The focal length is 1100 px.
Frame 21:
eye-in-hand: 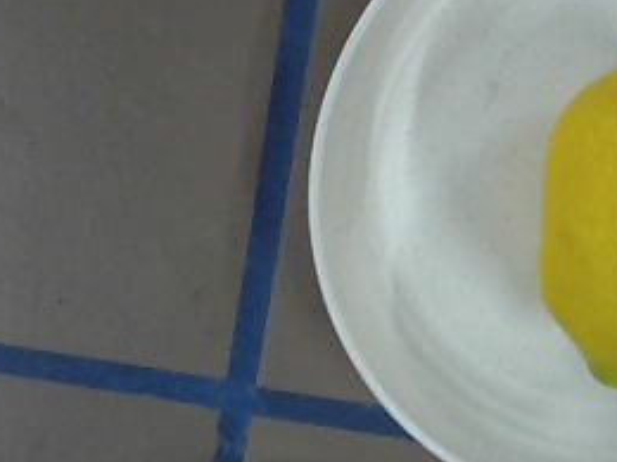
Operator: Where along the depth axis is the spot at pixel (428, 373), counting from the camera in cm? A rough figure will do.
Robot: 34 centimeters or so.
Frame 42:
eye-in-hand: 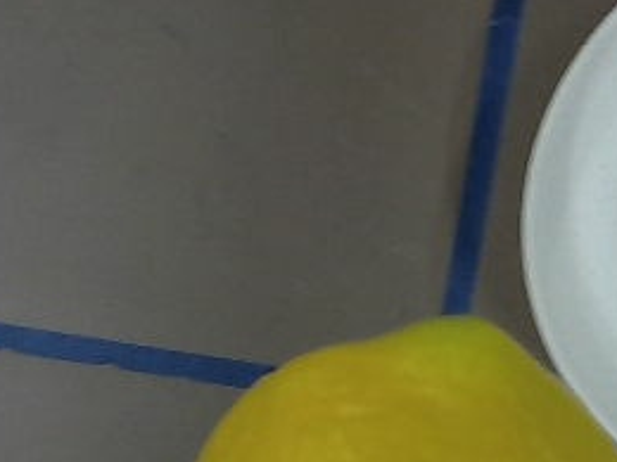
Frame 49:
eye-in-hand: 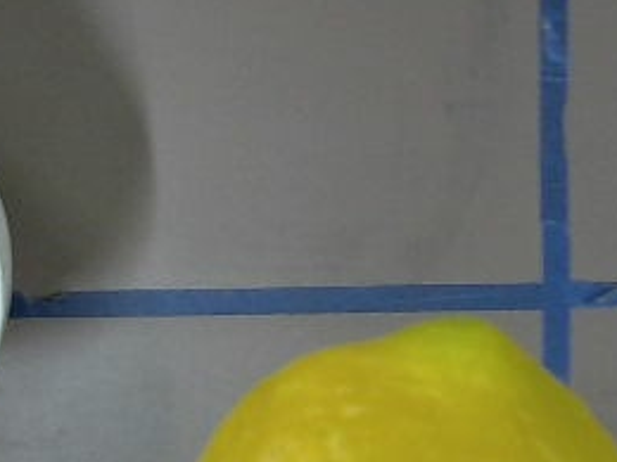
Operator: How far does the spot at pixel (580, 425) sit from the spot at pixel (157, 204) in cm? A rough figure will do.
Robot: Estimated: 25 centimeters.
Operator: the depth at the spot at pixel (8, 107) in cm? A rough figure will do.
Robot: Approximately 39 centimeters.
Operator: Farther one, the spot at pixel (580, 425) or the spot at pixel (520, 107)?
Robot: The spot at pixel (520, 107) lies farther out.
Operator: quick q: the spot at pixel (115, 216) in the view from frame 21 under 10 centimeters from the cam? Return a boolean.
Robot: False
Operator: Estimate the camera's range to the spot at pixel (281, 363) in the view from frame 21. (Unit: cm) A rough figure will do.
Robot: Depth: 36 centimeters.
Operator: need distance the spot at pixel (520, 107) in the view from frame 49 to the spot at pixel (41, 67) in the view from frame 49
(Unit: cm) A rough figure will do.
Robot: approx 17 centimeters
